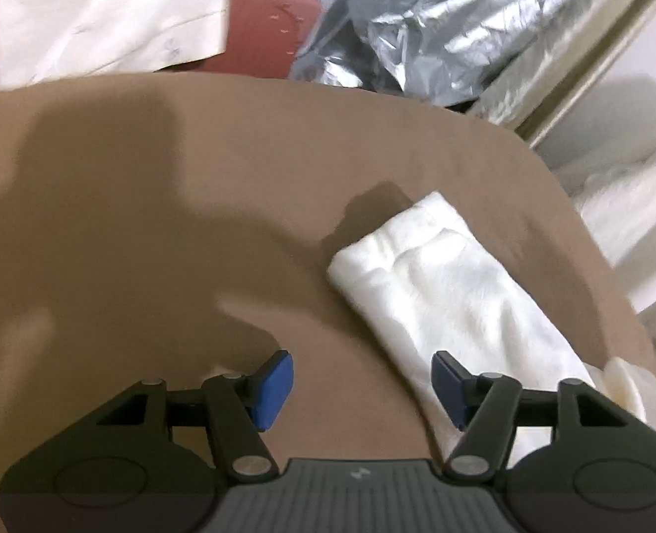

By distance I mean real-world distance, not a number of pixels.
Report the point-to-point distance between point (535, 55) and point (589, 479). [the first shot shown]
90.0 cm.

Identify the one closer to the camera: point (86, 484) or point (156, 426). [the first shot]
Point (86, 484).

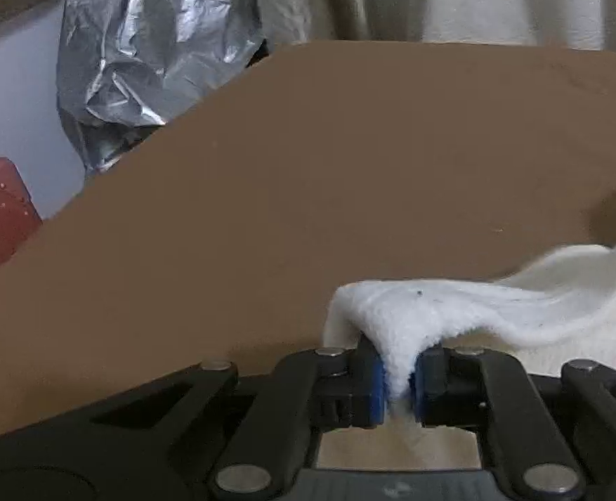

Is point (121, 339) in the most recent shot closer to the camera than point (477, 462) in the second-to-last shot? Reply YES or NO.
NO.

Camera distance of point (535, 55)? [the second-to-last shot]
64.2 cm.

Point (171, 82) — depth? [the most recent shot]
85.5 cm.

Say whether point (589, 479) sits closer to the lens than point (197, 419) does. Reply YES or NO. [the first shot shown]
YES.

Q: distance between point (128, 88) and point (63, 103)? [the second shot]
11.4 cm.

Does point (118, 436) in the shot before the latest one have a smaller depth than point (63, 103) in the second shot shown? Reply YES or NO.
YES.

